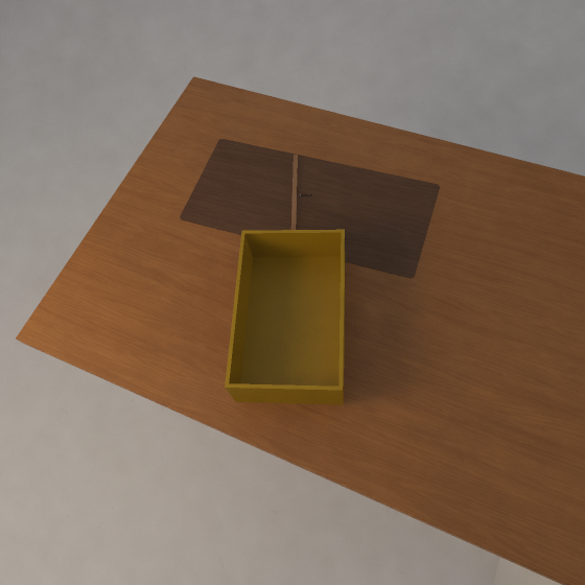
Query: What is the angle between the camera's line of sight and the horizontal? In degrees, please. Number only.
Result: 63
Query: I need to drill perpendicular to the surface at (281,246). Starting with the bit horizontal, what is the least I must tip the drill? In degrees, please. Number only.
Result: 0
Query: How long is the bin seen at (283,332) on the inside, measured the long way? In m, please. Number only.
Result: 0.286
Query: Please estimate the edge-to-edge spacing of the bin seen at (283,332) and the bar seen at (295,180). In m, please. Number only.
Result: 0.045
